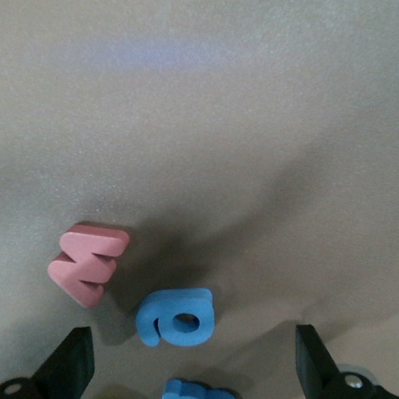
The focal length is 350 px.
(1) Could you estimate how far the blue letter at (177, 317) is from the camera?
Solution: Looks like 14.9 cm.
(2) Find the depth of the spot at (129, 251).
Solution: About 14.4 cm from the camera.
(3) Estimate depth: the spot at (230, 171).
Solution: The depth is 13.1 cm.
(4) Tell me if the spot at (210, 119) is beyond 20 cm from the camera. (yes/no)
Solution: no
